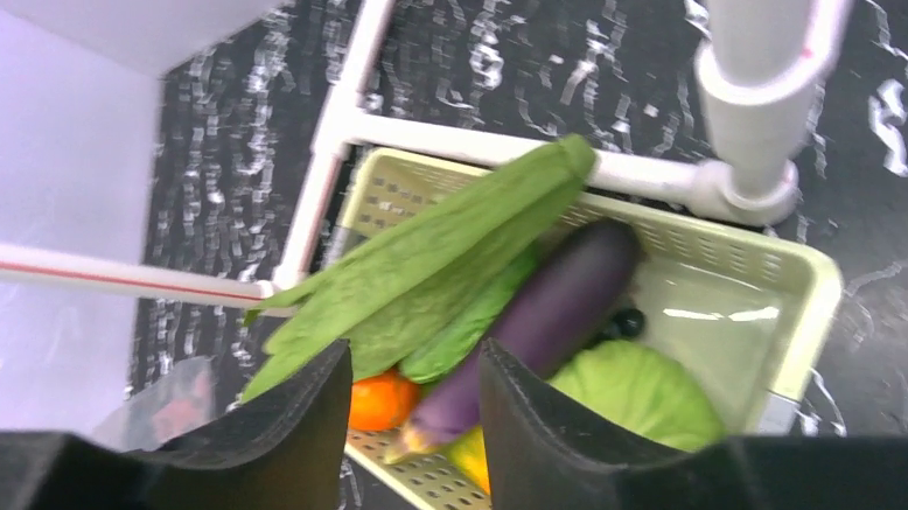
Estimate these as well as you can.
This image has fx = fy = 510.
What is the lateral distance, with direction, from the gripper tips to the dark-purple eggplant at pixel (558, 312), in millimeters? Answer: right by 78 millimeters
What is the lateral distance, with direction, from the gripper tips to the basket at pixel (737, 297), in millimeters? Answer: right by 191 millimeters
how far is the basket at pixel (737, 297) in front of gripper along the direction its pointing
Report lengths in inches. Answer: 4.0 inches
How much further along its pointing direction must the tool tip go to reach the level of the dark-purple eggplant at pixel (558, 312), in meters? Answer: 0.082 meters
